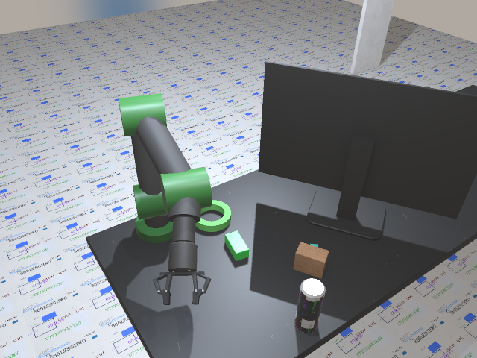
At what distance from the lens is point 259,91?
3609mm

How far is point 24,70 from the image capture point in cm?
384.7

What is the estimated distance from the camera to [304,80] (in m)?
1.094

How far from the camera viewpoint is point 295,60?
4.171 m

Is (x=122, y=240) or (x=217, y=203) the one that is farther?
(x=217, y=203)

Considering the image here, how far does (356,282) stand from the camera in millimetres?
1088

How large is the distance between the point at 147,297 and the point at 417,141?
0.777m

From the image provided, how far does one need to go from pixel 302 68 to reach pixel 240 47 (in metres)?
3.530

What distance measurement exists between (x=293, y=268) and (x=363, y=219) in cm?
29.5

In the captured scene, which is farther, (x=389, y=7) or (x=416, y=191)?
(x=389, y=7)

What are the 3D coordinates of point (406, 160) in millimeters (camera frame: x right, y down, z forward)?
(442, -48, 1118)

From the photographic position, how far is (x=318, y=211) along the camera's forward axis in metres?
1.289

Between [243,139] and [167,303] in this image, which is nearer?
[167,303]

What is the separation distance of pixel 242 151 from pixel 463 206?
66.75 inches

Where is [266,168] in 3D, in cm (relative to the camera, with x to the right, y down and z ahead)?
(8.5, -3.3, 129.9)

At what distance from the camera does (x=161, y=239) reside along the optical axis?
1174mm

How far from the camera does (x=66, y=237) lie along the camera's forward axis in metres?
2.192
